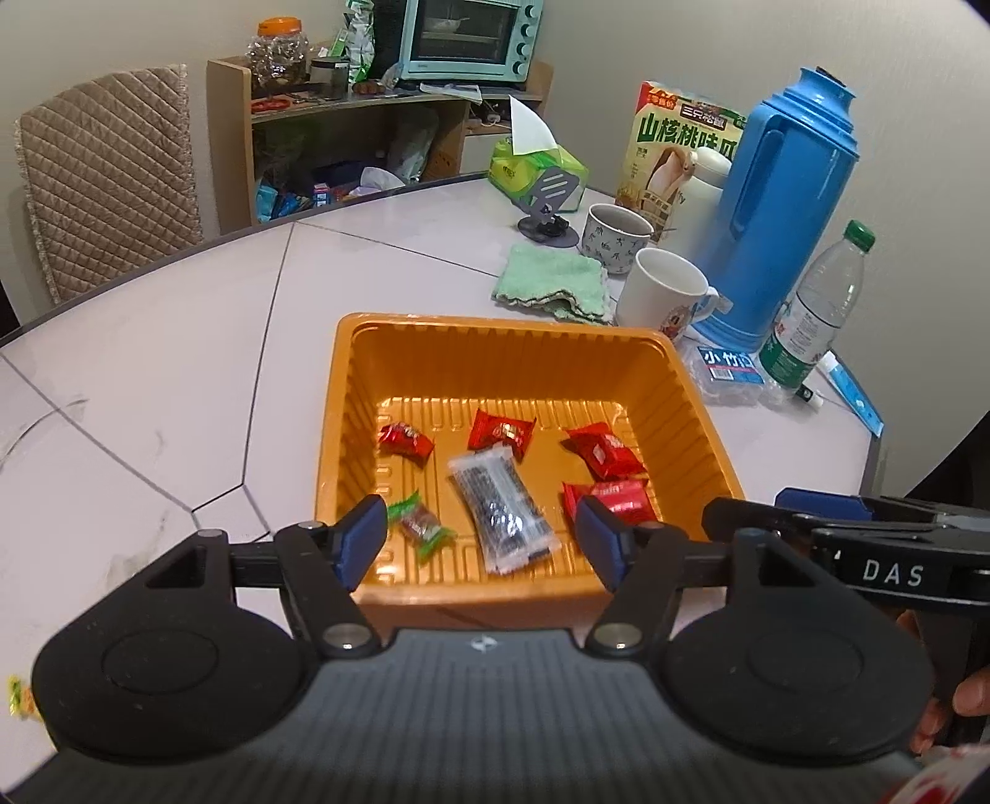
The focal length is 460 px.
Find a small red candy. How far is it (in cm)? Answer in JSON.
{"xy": [400, 436], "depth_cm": 32.2}
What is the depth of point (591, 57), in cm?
101.2
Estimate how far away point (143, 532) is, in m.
0.247
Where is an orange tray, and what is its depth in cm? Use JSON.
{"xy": [424, 372], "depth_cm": 35.9}
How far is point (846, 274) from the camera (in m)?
0.330
